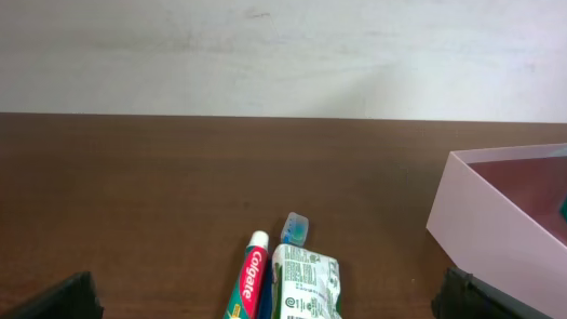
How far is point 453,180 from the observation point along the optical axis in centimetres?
33.1

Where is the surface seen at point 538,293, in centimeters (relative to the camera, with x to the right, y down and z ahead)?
(16.7, 8.8, 23.2)

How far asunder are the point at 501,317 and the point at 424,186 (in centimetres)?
40.1

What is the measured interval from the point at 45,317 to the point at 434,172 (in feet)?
1.577

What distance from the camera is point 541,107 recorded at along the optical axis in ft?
2.057

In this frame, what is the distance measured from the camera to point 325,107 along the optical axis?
62.0 centimetres

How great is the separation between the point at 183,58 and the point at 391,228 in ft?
1.368

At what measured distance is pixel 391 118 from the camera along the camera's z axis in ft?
2.079

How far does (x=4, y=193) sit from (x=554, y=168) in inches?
24.23

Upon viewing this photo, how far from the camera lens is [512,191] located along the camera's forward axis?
1.256 ft

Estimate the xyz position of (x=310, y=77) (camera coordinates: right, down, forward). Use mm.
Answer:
(45, -137, 592)

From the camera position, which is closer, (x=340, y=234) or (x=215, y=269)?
(x=215, y=269)

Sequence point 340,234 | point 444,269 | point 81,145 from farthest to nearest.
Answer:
point 81,145 → point 340,234 → point 444,269

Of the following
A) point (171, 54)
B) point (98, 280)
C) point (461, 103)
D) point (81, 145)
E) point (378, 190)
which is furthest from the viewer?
point (461, 103)

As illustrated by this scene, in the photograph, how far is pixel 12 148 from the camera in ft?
1.635

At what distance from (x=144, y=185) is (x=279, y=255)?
232 mm

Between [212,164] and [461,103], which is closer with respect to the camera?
[212,164]

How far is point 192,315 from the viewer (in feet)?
0.898

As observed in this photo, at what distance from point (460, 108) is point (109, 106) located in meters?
0.620

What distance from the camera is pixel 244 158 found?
49.5cm

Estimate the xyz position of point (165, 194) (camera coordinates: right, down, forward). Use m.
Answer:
(-0.141, 0.041, 0.415)

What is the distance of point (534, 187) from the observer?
0.382 m

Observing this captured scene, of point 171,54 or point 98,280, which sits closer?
point 98,280
